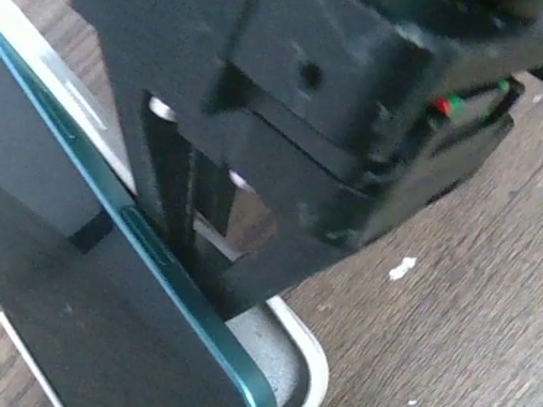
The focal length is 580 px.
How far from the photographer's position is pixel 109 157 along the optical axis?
5.47 inches

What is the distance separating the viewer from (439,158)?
0.246 ft

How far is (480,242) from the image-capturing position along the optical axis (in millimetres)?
171

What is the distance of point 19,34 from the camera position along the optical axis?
150mm

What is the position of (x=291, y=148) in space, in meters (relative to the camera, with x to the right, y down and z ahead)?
(0.002, -0.006, 0.069)

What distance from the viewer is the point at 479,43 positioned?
0.06m

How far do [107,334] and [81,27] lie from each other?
0.15m

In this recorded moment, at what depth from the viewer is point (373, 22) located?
52 millimetres

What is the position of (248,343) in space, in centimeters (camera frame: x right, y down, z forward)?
(-0.5, 3.2, 13.0)

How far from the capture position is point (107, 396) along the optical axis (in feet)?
0.47

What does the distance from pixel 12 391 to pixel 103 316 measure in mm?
69

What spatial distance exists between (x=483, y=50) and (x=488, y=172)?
0.409ft

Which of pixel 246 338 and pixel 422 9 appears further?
pixel 246 338

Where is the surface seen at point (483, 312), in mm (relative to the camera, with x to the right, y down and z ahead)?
(60, 31, 162)

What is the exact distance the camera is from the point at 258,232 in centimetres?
18.5

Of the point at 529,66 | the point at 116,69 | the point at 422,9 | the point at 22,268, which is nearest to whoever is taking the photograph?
the point at 422,9

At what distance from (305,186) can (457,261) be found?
0.11 meters

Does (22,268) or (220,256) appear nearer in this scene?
(220,256)

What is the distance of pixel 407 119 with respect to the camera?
56 mm

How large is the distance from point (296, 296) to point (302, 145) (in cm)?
11.3

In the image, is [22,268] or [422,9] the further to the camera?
[22,268]

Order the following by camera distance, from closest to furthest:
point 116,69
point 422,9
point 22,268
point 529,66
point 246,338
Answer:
point 422,9 < point 529,66 < point 116,69 < point 246,338 < point 22,268

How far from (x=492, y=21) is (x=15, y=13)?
0.13 metres
